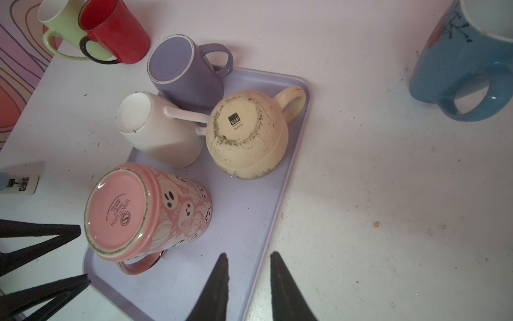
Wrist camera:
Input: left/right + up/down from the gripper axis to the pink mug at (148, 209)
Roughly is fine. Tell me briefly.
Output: You'd move 8 centimeters left and 2 centimeters down.
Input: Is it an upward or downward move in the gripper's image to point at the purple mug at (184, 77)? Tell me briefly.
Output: Go up.
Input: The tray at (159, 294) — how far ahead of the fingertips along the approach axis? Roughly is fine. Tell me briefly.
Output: Around 9 centimeters to go.
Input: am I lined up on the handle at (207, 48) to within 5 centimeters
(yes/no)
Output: no
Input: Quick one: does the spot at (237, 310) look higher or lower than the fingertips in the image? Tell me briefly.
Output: The spot at (237, 310) is lower in the image.
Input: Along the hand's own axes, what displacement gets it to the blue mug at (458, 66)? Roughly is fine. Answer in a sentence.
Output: Move the gripper 20 centimeters right, 9 centimeters up and 12 centimeters forward.
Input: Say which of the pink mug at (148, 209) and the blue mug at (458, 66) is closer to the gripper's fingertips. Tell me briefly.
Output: The closer one is the pink mug.
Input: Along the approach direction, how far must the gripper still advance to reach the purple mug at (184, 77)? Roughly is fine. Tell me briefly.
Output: 19 centimeters from the fingertips.
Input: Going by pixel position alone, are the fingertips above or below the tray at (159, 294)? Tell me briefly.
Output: In the photo, the fingertips are above the tray at (159, 294).
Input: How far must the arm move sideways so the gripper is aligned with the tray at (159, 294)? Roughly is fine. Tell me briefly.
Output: For the tray at (159, 294): 12 centimeters left.
